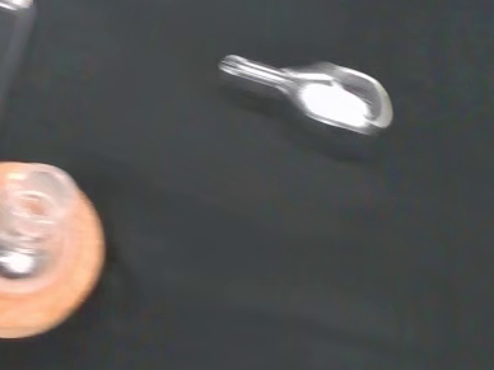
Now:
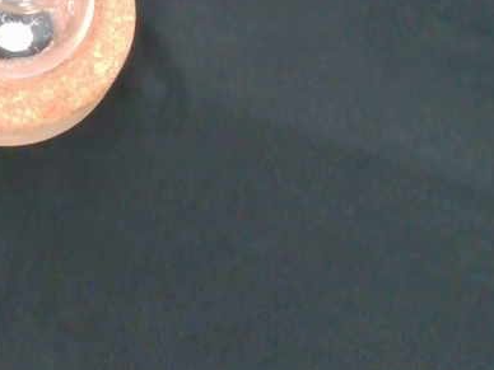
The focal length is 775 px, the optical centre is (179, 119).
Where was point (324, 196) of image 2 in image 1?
[239, 347]
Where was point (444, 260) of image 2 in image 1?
out of view
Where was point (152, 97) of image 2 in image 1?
[114, 290]
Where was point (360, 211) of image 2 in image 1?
[266, 355]
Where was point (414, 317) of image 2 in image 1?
out of view
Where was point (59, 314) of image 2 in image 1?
out of view
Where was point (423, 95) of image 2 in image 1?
[299, 266]
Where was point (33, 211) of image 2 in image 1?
out of view
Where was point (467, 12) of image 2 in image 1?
[323, 202]
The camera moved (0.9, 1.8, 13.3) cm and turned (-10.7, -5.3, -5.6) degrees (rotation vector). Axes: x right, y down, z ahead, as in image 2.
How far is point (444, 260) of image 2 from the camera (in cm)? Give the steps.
In image 1: out of view, so can't triangulate
Depth by eye ≈ 28.6 cm
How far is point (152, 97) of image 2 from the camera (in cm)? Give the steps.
In image 1: (114, 290)
Lens distortion: small
Corrected for the turn = (114, 290) rotated by (10.7, 5.3, 5.6) degrees = (178, 139)
Disparity in y = 139 − 97 = 42 px
Pixels from centre = 139 − 119 = 20 px
Depth = (focal length × move down − pixels from centre × move ahead) / disparity = (775 × 1.8 − 20 × 13.3) / 42 = (1395 − 266) / 42 = 1129 / 42 = 26.9 cm
